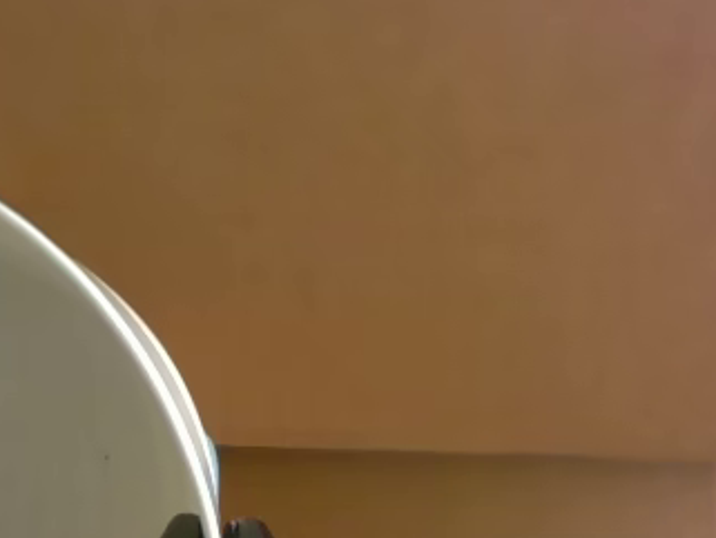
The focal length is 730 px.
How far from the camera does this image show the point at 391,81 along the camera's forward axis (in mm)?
290

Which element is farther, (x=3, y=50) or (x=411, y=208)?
(x=411, y=208)

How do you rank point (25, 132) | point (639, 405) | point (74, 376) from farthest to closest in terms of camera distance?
1. point (639, 405)
2. point (25, 132)
3. point (74, 376)

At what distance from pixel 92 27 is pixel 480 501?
1.755ft

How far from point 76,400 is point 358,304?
1.020 ft

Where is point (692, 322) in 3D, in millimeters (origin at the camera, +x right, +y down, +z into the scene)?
(182, 30, 445)

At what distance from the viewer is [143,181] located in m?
0.34

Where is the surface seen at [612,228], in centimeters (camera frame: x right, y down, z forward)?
(11.7, -1.9, 37.0)

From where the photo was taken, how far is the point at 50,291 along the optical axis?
121mm

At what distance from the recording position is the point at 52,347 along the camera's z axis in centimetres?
12.4

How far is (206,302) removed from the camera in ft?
1.42

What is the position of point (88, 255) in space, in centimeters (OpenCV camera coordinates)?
(-15.2, -0.8, 39.1)

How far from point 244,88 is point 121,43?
5.1cm

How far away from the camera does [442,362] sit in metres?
0.49

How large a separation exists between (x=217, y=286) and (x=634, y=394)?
0.959ft

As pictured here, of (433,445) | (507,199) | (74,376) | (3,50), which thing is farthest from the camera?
(433,445)

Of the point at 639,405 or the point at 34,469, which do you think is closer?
the point at 34,469

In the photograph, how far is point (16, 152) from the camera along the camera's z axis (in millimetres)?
320

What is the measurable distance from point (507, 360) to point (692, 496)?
0.888 feet

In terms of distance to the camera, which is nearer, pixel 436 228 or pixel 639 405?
pixel 436 228

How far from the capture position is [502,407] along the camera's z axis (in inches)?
21.58

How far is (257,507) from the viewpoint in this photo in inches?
26.59

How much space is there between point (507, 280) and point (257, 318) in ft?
0.48
